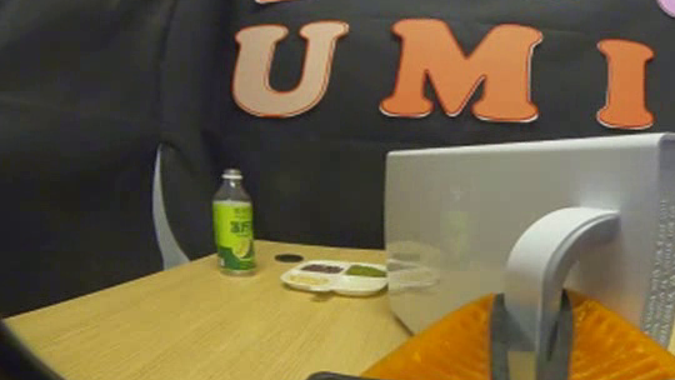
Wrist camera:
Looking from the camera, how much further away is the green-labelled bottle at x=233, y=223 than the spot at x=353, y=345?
Approx. 24.2 cm
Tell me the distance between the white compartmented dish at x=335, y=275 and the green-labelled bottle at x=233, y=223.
Approx. 19.0 cm
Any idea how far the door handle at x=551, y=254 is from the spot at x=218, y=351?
Approx. 37.4 cm
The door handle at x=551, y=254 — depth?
Approx. 10.6 cm
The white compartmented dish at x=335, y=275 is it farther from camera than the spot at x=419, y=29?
No
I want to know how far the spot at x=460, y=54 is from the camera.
Approx. 86.4 cm
